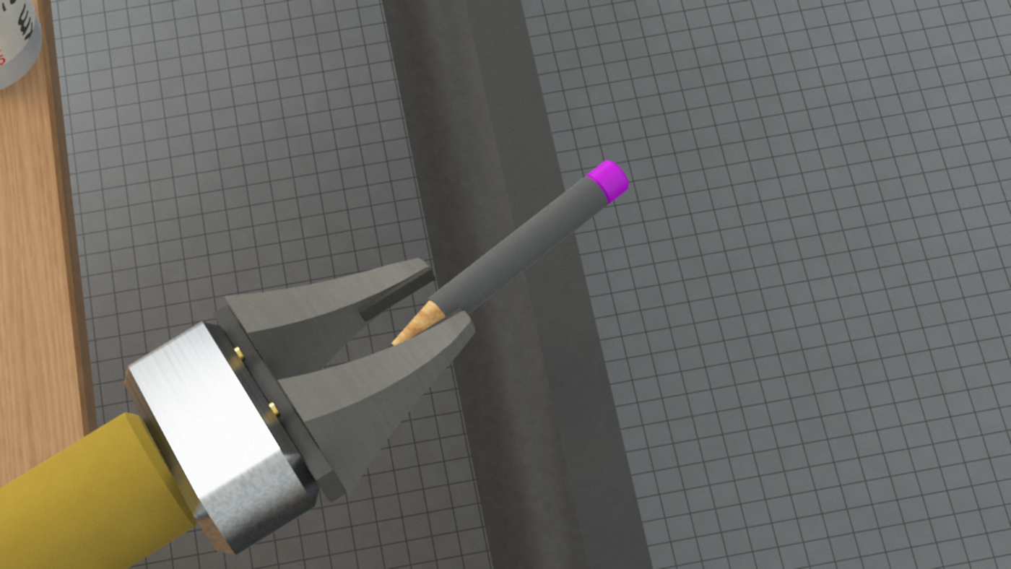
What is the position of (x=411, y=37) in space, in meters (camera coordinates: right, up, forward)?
(-0.055, 0.145, 1.277)

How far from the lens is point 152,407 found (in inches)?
26.48

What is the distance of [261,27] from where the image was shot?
5.406ft

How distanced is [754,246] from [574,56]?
20.7 cm

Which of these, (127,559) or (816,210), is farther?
(816,210)

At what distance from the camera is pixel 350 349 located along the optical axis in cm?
152.0

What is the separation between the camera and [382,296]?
689 millimetres

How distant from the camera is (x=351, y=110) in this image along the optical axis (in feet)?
5.288

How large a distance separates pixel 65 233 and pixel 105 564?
9.94 inches

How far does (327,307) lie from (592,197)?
91 millimetres

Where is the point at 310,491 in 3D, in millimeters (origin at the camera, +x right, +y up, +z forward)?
(-58, -61, 643)

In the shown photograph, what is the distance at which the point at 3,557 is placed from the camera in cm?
64.2

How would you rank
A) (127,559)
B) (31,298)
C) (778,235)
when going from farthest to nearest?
1. (778,235)
2. (31,298)
3. (127,559)

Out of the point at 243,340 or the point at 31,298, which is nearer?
the point at 243,340

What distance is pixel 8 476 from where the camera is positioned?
825 mm

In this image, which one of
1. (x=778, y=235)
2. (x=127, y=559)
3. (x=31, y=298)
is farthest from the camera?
(x=778, y=235)

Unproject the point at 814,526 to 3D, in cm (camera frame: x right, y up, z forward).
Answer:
(20.7, -16.2, 145.3)

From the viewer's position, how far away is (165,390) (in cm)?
67.7

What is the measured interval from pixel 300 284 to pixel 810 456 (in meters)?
0.379

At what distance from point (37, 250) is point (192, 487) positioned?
0.262 metres

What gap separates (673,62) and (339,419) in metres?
1.021

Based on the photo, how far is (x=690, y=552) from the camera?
4.744ft

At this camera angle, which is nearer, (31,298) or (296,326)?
(296,326)
